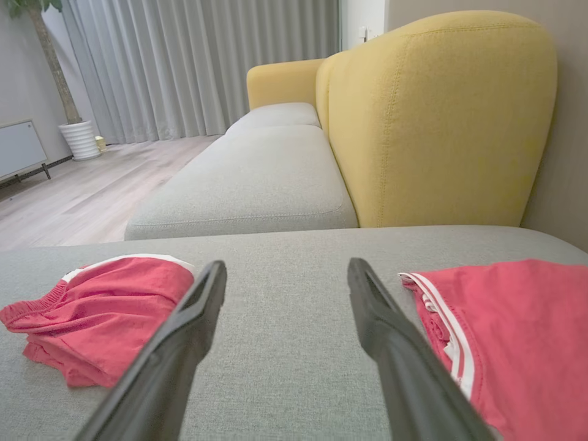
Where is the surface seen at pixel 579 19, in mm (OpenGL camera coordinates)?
(454, 321, -489)

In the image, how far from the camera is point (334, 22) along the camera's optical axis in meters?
3.36

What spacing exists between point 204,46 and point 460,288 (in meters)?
3.91

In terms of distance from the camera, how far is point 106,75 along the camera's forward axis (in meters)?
3.58

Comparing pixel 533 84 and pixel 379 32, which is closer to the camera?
pixel 533 84

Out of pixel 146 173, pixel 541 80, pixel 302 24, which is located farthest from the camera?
pixel 302 24

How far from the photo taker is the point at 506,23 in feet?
1.61

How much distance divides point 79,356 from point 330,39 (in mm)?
3848

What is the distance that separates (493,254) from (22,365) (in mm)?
566

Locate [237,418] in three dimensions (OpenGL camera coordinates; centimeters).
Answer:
(-4.3, -15.4, -22.0)

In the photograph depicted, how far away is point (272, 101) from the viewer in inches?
111.37

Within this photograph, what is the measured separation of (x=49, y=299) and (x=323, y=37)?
3784 mm

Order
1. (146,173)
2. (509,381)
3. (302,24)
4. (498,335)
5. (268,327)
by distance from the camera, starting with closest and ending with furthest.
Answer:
1. (509,381)
2. (498,335)
3. (268,327)
4. (146,173)
5. (302,24)

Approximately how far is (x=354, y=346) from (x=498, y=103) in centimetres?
47.5

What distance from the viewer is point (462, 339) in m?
0.24

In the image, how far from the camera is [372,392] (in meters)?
0.23

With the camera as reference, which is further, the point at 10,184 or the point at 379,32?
the point at 10,184

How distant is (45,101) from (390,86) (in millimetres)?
3703

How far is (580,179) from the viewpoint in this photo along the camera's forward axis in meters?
0.50

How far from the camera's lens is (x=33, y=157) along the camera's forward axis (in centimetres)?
238.6

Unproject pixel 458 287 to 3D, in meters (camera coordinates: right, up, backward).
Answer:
(0.164, -0.067, -0.302)

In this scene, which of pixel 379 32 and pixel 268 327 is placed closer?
pixel 268 327

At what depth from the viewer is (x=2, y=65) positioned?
99.35 inches
